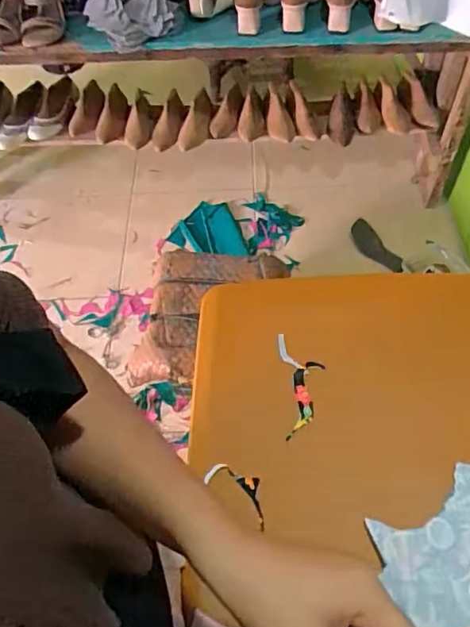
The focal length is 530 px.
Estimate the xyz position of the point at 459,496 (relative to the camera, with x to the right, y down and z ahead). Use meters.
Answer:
(0.227, 0.183, 0.534)

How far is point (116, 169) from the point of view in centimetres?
175.9

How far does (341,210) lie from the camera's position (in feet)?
4.953

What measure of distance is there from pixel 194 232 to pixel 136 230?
17.7cm

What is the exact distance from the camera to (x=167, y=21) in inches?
43.65

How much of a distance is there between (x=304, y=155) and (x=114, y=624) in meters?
1.391

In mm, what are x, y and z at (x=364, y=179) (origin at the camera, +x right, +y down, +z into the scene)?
(383, -399, 1513)

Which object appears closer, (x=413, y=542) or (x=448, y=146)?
(x=413, y=542)

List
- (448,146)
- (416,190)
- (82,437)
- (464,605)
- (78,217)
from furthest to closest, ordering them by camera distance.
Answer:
(78,217)
(416,190)
(448,146)
(464,605)
(82,437)

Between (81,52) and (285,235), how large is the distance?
731 mm

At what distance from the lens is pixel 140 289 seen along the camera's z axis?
1.494 m

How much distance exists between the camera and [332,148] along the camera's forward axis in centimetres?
145.6

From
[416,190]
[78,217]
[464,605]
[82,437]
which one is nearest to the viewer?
[82,437]

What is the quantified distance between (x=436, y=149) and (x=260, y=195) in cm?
53.8

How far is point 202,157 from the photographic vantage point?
1.675 m

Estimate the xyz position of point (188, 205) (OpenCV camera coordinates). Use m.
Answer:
(-0.147, -0.349, 1.685)

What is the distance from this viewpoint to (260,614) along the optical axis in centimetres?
27.6

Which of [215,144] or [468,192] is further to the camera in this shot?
[215,144]

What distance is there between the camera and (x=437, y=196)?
60.07 inches

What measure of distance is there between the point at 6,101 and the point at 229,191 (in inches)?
27.63

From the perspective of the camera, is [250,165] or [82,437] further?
[250,165]

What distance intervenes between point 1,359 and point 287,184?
140.9 cm

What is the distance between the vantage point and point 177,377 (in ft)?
3.616
